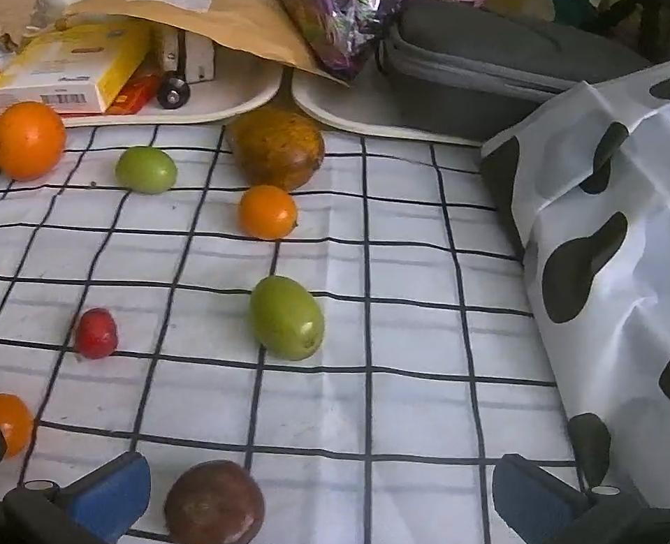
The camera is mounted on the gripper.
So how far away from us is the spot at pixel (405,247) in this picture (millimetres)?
274 mm
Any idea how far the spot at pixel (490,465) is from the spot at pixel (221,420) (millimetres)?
110 mm
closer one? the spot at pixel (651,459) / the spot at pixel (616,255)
The spot at pixel (651,459)
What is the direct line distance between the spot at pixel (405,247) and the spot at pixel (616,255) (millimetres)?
109 mm
